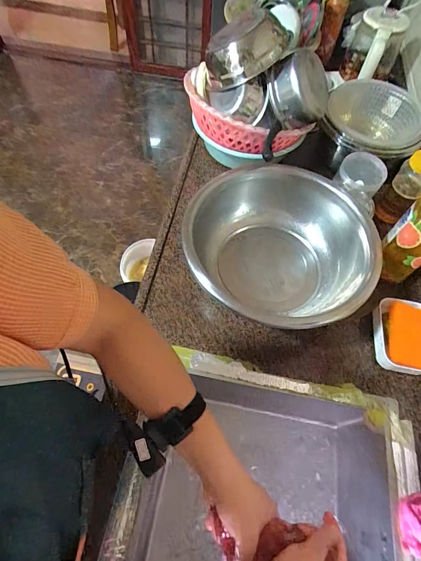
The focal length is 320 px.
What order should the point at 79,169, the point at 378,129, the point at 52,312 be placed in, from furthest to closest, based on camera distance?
1. the point at 79,169
2. the point at 378,129
3. the point at 52,312

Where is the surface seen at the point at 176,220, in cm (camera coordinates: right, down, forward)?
(-8.5, -14.8, 79.5)

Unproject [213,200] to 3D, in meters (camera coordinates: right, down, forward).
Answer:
(0.006, -0.179, 0.719)

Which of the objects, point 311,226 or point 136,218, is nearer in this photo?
point 311,226

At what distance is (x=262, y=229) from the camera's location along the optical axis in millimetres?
791

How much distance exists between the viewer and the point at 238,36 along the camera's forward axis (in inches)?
26.48

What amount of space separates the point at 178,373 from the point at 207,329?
280 mm

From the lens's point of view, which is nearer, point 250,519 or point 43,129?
point 250,519

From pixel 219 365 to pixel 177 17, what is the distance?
7.439ft

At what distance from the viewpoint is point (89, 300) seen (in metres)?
0.332

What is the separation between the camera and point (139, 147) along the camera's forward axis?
2.033 metres

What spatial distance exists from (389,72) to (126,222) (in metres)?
1.312

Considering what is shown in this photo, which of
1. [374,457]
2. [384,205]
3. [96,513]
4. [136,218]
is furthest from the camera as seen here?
[136,218]

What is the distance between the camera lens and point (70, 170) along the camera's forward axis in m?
1.951

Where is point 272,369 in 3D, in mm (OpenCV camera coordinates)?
(121, 174, 633)

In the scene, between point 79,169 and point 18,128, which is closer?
point 79,169

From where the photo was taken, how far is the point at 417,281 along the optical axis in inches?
28.90

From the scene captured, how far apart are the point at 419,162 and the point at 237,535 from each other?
0.789m

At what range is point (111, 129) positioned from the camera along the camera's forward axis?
2.055 metres

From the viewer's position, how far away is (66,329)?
31.0cm

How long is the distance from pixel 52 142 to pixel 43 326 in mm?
2260

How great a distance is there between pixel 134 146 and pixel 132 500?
6.466 feet

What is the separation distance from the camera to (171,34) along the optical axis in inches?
84.22
